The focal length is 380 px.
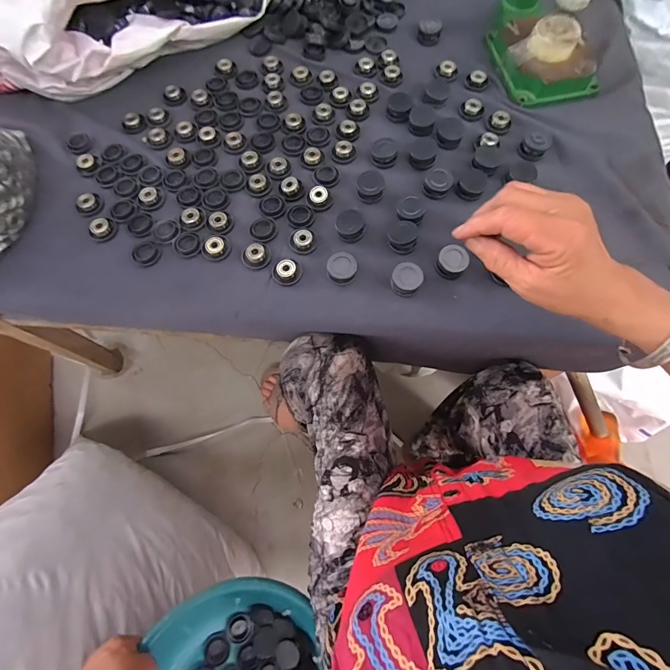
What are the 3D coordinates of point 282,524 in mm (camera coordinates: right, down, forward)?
(-109, 398, 798)

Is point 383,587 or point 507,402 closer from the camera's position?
point 383,587

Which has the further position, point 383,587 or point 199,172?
point 199,172

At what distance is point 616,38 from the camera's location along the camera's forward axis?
53.4 cm

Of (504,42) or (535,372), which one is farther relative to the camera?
(504,42)

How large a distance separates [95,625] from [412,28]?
0.912 metres

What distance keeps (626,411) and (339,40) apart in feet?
2.710

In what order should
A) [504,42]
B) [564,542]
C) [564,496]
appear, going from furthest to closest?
[504,42], [564,496], [564,542]

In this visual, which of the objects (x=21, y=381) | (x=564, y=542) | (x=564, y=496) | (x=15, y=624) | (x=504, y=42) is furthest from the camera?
(x=21, y=381)

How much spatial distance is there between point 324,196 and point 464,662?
43.5cm

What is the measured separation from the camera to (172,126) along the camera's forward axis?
517 millimetres

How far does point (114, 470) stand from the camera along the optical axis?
65.8cm

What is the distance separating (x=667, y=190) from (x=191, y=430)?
937 mm

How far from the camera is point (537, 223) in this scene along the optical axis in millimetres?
251

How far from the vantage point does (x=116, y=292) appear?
1.420ft

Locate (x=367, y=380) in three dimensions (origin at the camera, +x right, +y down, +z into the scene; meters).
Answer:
(0.039, 0.054, 0.455)

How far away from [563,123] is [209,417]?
0.851 metres

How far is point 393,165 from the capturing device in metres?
0.485

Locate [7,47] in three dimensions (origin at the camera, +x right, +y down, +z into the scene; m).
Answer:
(-0.361, -0.317, 0.419)

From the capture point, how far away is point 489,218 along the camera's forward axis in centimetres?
26.8

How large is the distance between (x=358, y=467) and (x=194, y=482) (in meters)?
0.518

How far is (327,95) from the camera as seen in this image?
1.729 feet

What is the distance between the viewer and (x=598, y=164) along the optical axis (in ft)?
1.525
